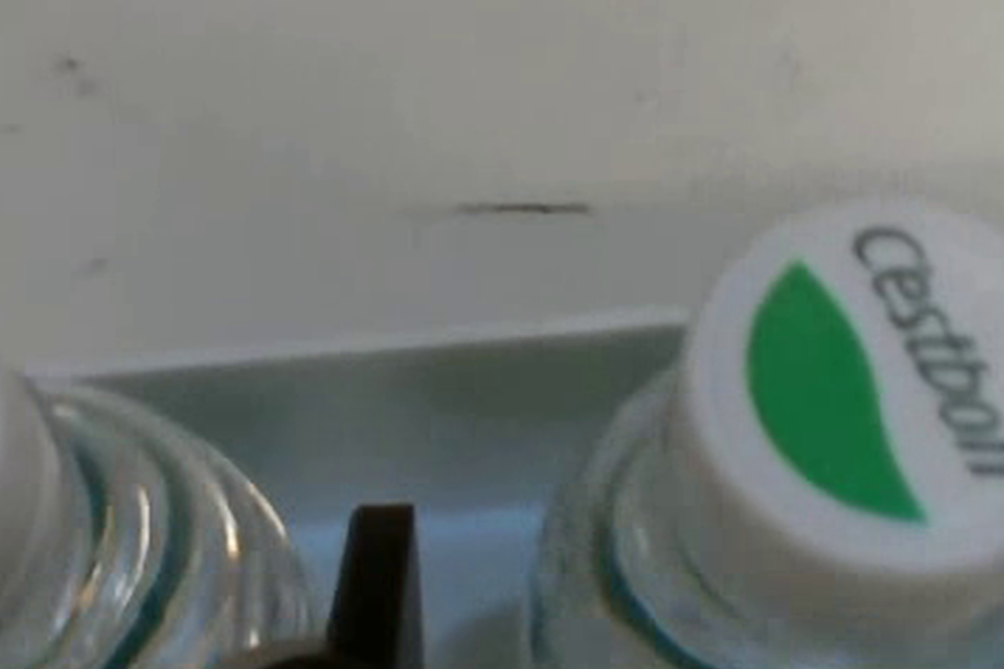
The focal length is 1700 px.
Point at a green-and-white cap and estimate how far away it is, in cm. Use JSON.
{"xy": [884, 439], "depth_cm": 12.6}
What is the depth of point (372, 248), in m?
0.351
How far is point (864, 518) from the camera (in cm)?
12.4
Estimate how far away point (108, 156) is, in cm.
36.5
